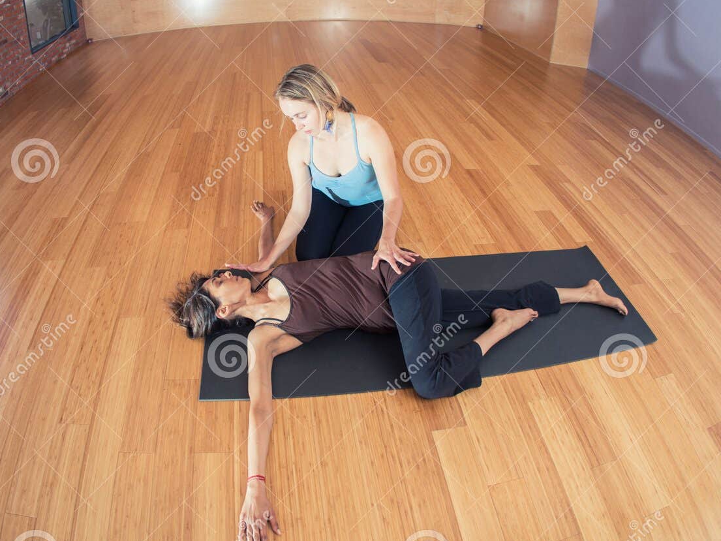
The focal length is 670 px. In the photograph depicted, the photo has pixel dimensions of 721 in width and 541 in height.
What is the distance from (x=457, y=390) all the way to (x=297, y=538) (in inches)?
30.4

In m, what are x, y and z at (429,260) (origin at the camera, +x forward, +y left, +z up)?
(3.13, -0.32, 0.05)

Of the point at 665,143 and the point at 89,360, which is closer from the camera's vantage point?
the point at 89,360

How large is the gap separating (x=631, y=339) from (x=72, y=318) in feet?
7.65

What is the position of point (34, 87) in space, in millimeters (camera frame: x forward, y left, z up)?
(5773, 2881, 1621)

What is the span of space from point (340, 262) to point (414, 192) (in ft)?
4.79

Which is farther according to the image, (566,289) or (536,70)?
(536,70)

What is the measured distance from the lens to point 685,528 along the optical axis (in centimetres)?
205

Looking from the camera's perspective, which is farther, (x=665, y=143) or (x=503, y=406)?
(x=665, y=143)

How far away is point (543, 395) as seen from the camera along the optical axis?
2.47 metres

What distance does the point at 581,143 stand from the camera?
14.6ft

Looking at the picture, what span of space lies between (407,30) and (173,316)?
5981mm

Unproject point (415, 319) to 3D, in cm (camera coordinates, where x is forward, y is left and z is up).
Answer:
(237, -19, -17)

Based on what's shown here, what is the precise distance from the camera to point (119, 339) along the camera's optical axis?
2726 mm

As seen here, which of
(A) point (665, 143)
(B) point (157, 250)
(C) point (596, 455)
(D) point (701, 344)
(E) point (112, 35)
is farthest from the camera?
(E) point (112, 35)

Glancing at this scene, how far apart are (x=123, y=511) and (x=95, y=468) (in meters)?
0.22

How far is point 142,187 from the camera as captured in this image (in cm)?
391

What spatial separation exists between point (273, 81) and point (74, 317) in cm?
350

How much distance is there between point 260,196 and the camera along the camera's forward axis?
376 cm

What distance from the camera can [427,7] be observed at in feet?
26.1

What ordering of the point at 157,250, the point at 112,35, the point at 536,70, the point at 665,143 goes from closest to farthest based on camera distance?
the point at 157,250
the point at 665,143
the point at 536,70
the point at 112,35

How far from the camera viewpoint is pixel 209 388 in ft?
8.14

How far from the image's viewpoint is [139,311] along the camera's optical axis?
2.88 meters
